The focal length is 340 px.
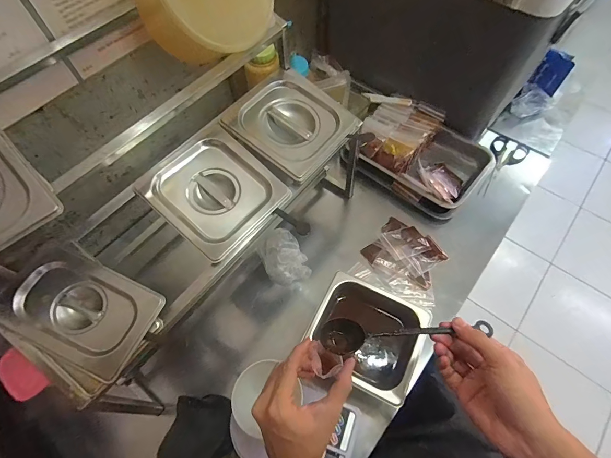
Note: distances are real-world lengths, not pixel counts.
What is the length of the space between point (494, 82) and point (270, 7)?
526 millimetres

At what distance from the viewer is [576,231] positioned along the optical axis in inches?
64.27

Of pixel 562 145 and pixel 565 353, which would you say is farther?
pixel 562 145

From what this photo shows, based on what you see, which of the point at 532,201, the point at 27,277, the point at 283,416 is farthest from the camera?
the point at 532,201

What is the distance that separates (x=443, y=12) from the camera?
0.708 m

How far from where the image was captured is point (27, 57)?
0.450 m

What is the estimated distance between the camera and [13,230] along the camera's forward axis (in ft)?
1.171

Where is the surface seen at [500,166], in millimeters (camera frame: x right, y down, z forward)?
(473, -151, 813)

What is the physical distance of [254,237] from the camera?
1.670 ft

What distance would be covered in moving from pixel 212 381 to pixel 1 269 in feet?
1.561

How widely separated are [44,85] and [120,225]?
1.105 feet

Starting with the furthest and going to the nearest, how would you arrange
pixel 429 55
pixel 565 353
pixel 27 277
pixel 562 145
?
pixel 562 145
pixel 565 353
pixel 429 55
pixel 27 277

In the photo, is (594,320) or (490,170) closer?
(490,170)

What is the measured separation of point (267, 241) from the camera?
26.96 inches

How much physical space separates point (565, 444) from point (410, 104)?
74.2 cm

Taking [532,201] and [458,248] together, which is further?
[532,201]

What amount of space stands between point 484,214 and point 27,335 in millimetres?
909

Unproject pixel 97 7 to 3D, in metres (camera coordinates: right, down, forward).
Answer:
(-0.301, -0.322, 0.487)

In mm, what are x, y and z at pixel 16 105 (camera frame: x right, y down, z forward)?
(-406, -174, 471)

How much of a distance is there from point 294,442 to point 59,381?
28.7 cm

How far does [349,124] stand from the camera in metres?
0.573

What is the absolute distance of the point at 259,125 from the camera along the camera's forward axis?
56.0 cm

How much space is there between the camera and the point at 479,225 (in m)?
0.846
